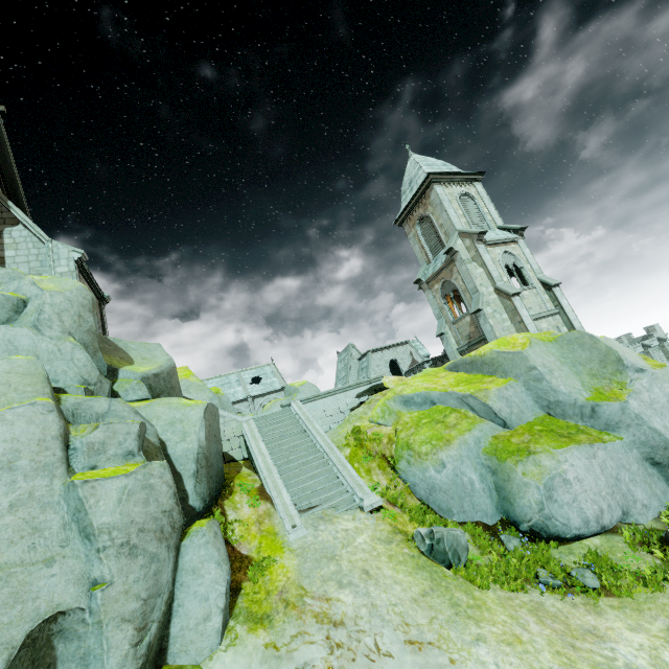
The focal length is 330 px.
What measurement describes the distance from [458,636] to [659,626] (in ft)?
15.7

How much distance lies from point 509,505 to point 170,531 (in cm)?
1038

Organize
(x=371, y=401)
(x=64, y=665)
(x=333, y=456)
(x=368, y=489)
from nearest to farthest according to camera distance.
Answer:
1. (x=64, y=665)
2. (x=368, y=489)
3. (x=333, y=456)
4. (x=371, y=401)

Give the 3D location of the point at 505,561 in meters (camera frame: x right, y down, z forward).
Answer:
(4.96, 6.60, 9.71)

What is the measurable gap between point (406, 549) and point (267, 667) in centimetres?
446

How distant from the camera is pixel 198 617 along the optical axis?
704 centimetres

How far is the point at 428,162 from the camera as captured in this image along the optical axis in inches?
1096

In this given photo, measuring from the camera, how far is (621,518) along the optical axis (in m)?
11.3

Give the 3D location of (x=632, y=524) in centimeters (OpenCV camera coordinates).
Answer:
(960, 610, 1076)

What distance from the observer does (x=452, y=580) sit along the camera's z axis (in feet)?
28.2

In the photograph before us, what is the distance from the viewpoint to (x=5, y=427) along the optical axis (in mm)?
6199

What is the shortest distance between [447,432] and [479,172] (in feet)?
75.5

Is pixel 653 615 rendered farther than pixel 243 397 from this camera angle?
No

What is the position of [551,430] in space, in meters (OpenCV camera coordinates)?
(8.23, 3.63, 12.70)

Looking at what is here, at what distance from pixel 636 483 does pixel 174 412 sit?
15730 mm

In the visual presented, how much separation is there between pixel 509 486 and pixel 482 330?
13.7 meters

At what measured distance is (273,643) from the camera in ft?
23.3

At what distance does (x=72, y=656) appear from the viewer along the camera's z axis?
18.0 feet

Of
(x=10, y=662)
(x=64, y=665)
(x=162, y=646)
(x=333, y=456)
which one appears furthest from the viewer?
(x=333, y=456)

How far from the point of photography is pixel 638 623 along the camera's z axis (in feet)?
25.5

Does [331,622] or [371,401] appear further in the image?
[371,401]

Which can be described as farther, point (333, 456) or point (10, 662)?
point (333, 456)

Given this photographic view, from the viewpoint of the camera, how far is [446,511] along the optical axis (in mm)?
11820
